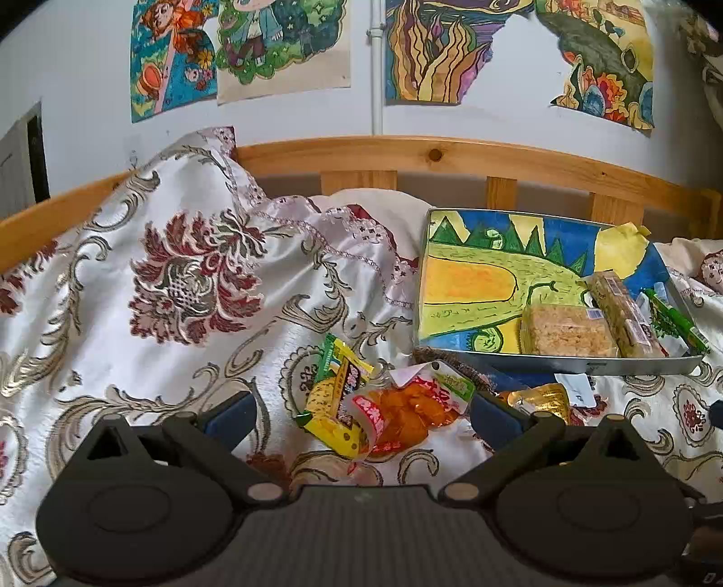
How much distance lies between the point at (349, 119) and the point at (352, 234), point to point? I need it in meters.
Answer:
Approximately 0.230 m.
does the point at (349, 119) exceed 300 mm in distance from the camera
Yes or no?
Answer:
Yes.
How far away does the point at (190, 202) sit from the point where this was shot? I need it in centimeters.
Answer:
Approximately 33.1 cm.
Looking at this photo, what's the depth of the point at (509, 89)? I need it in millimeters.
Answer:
Approximately 423 mm.
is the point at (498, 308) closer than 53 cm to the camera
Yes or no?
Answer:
Yes.
